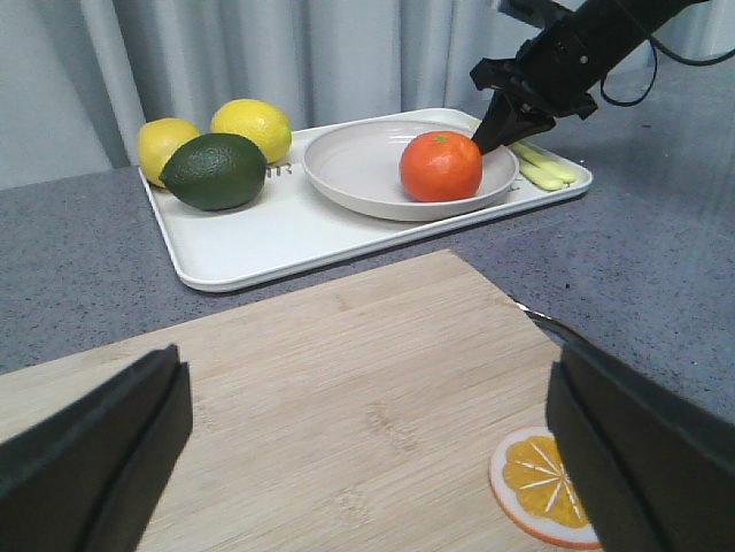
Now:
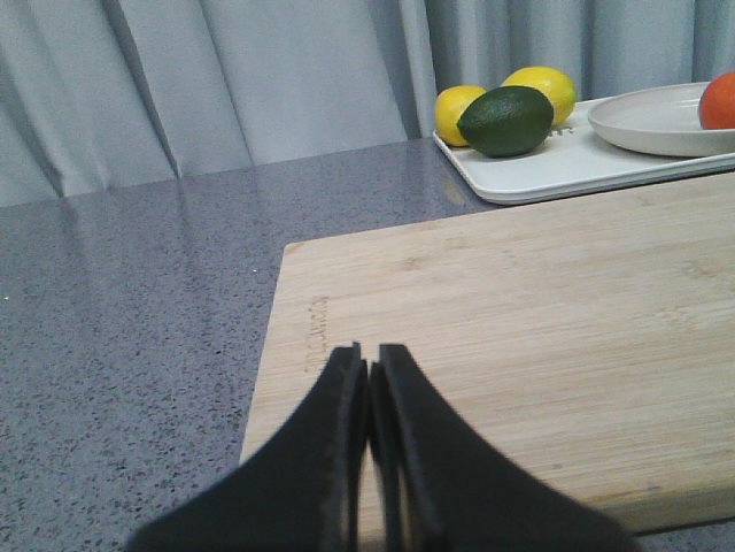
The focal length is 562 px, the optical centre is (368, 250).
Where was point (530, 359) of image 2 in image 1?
out of view
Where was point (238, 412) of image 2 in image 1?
out of view
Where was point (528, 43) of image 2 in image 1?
[243, 56]
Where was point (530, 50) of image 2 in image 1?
[245, 64]
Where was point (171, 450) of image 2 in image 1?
out of view
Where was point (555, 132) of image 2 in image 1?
[273, 171]
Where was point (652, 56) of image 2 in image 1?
[366, 81]
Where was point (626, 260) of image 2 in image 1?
[317, 405]
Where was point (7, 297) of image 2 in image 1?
out of view
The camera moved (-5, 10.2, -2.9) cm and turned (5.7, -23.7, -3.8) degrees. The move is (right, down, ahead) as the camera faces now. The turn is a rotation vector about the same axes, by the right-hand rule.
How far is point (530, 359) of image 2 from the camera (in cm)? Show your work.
Same point in image 1: out of view, so can't triangulate
Estimated depth ≈ 22.5 cm
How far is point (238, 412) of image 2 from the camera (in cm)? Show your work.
Same point in image 1: out of view, so can't triangulate
Estimated depth ≈ 25.0 cm
